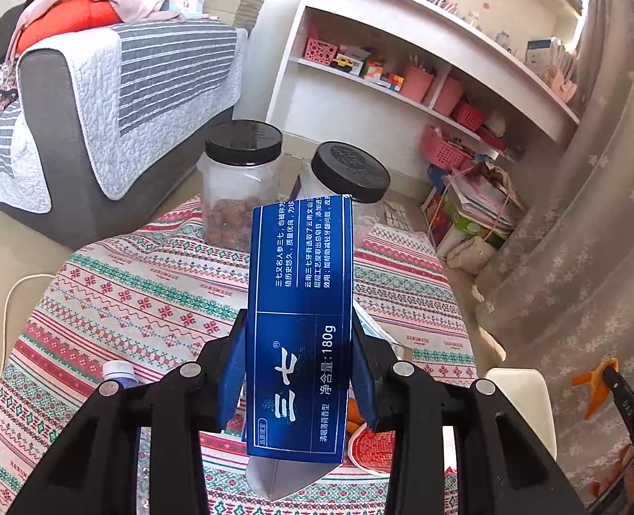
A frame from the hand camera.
Q: Can you tell how far point <452, 234> is from the camera?
A: 95.0 cm
Q: Tell me the distance between point <423, 387> and point <452, 234>.
A: 100.6 cm
Q: Find the distance between point <296, 149> and point <336, 157>.
A: 95.1 cm
Q: Give an estimate of the distance between point <182, 266> and point <286, 321>.
A: 28.3 cm
